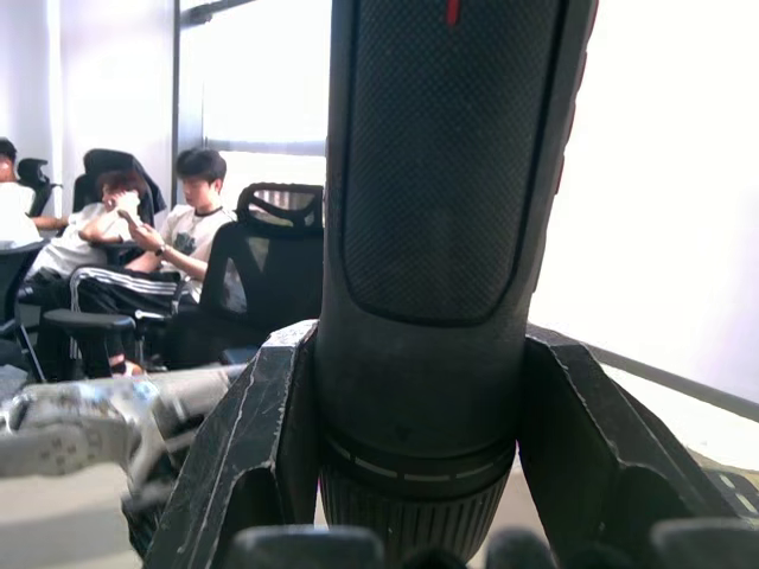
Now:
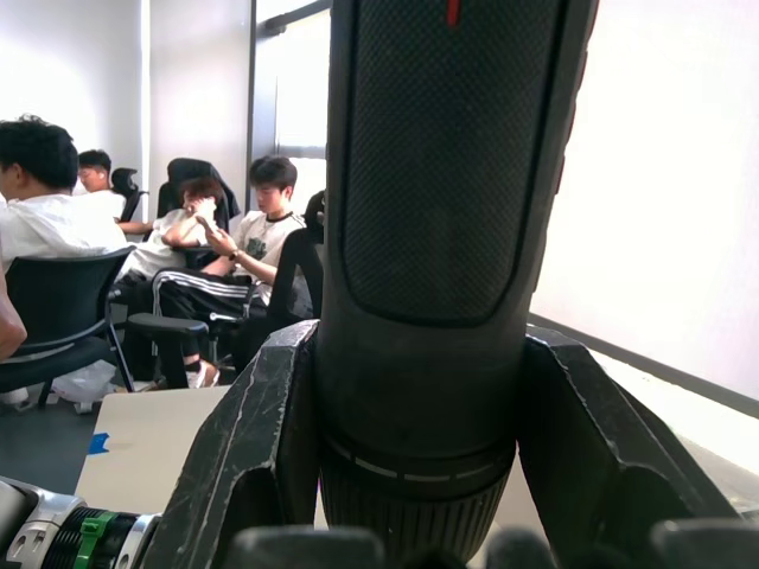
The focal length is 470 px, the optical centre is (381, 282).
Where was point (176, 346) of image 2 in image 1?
[99, 344]
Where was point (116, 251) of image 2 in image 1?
[27, 245]
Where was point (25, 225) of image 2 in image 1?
out of view
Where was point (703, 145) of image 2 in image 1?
[606, 141]
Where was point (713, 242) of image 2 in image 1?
[615, 228]
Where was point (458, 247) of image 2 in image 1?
on the gripper
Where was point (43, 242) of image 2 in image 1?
out of view
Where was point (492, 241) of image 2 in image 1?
on the gripper
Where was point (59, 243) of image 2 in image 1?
out of view
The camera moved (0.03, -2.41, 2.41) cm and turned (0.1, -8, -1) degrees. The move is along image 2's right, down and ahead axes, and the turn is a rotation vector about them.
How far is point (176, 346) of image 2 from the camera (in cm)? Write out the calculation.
Match in image 1: (99, 344)
Lens distortion: small
With the camera's turn undone = (99, 344) rotated by (-0.1, 8, 1) degrees = (181, 336)
Parallax in y = 336 - 346 = -10 px
Pixels from centre = 336 - 282 = 54 px
Depth = (focal length * move down - pixels from centre * move ahead) / parallax = (470 * (-2.41) - 54 * 2.41) / (-10) = (-1132.7 - 130.14) / (-10) = -1262.84 / (-10) = 126.3 cm
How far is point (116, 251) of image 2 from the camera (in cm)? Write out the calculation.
Match in image 1: (27, 245)
Lens distortion: small
With the camera's turn undone = (27, 245) rotated by (-0.1, 8, 1) degrees = (121, 244)
Parallax in y = 244 - 251 = -7 px, too small to triangulate
Depth ≈ 150.1 cm
